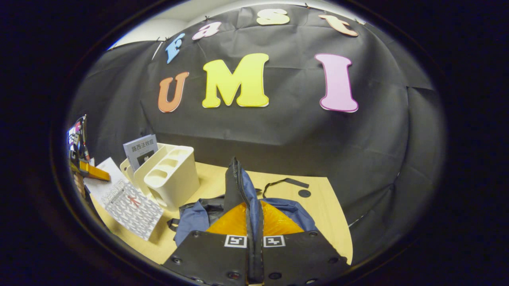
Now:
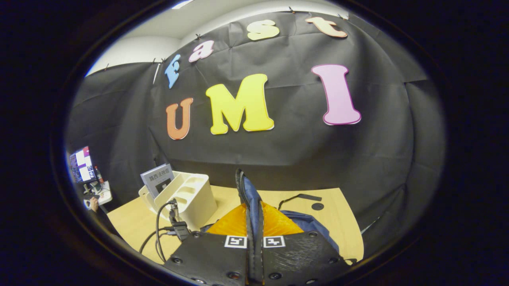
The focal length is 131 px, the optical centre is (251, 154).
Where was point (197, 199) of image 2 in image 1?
[178, 173]
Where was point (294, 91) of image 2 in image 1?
[294, 73]
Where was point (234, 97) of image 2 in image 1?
[232, 72]
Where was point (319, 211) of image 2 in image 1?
[305, 199]
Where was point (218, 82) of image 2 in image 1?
[217, 57]
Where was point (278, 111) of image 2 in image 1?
[275, 90]
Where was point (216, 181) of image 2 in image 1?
[201, 158]
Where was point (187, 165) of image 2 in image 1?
[173, 138]
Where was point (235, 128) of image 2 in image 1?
[228, 103]
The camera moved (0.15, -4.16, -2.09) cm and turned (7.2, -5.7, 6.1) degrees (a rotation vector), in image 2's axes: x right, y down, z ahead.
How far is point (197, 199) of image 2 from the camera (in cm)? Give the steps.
Same point in image 1: (178, 173)
Lens distortion: too large to triangulate
Depth ≈ 39.3 cm
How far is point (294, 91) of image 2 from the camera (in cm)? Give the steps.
Same point in image 1: (294, 73)
Lens distortion: too large to triangulate
Depth ≈ 44.7 cm
